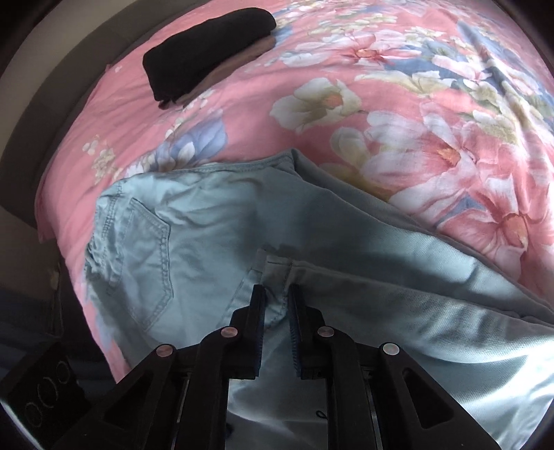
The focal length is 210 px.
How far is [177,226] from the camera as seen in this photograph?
140mm

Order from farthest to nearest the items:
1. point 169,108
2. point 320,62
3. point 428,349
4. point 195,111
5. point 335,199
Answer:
point 169,108 > point 195,111 > point 320,62 > point 335,199 > point 428,349

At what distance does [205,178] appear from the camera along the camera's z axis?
15.0cm

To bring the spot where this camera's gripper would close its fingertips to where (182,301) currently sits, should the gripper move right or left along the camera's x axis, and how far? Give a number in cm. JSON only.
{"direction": "left", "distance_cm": 6.4}

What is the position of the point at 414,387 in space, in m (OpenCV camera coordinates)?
(0.046, 0.051, 0.047)

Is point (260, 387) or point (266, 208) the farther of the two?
point (266, 208)

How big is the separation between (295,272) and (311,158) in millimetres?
79

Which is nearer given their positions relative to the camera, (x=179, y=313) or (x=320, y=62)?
(x=179, y=313)

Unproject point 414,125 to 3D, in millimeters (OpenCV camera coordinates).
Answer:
(97, -78, 111)

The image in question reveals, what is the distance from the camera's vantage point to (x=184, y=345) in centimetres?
12.4

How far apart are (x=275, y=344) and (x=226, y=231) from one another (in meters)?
0.07

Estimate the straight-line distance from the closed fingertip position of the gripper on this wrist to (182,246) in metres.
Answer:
0.07

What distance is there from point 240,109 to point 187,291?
0.603ft

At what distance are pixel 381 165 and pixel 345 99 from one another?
0.08 meters

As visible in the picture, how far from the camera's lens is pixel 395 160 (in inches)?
4.35

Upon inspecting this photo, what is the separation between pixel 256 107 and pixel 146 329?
0.739 feet

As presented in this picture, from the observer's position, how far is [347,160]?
0.410 ft

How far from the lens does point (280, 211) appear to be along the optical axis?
122 mm

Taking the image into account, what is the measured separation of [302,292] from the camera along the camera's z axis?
104 millimetres

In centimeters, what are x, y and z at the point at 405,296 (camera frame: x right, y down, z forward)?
(5.9, 2.7, 8.2)

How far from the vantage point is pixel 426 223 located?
9.4 cm

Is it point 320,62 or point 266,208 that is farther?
point 320,62

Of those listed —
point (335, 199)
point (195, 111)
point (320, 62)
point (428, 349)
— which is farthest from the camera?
point (195, 111)

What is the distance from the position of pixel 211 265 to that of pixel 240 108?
0.553 ft

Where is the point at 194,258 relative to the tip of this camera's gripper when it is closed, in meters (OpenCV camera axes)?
(-0.055, -0.023, 0.003)

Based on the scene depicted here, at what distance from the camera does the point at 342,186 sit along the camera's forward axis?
11.6cm

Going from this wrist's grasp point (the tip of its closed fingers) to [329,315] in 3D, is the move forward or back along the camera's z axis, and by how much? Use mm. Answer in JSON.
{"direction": "back", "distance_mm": 32}
